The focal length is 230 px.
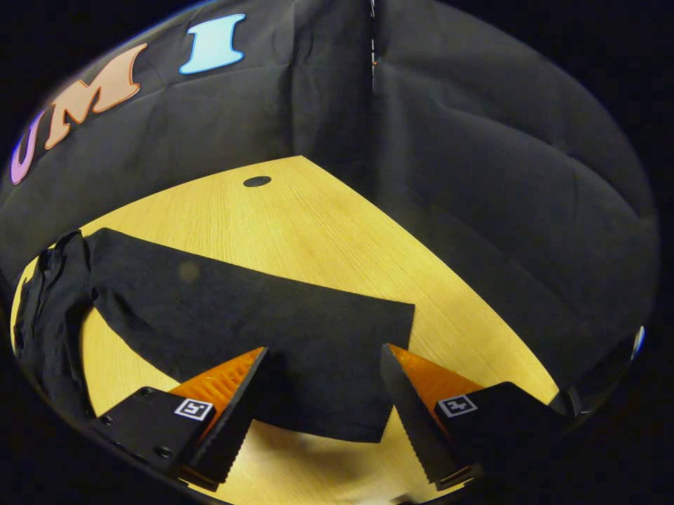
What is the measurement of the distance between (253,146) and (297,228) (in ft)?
1.317

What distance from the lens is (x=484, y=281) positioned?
57.3 centimetres

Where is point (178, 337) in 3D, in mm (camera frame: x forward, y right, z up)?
(150, -135, -79)

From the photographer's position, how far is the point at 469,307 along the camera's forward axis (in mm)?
191

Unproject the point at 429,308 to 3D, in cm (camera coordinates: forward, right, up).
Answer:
(18.9, 8.3, -5.5)

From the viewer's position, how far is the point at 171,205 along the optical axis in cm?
35.4

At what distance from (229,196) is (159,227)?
0.452ft

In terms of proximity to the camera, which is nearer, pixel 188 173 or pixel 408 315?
pixel 408 315

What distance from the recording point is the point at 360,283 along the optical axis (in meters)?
0.212

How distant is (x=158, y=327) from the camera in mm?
153

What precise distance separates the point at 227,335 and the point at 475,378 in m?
0.204

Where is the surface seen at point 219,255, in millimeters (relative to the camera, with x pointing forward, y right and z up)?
(238, -132, -1)

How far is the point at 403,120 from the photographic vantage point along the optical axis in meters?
0.566

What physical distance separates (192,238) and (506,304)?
74.7cm

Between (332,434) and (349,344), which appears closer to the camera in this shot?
(332,434)

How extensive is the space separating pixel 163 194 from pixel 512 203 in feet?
2.626

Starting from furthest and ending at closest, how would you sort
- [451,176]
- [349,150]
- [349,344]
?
[349,150]
[451,176]
[349,344]

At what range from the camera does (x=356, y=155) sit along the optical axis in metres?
0.699

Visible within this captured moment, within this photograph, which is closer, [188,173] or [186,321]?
[186,321]

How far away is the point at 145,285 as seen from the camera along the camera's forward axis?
0.630ft

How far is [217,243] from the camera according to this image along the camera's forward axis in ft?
0.840

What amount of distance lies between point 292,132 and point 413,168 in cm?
36.7

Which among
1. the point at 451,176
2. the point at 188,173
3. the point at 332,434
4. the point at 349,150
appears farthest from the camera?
the point at 349,150
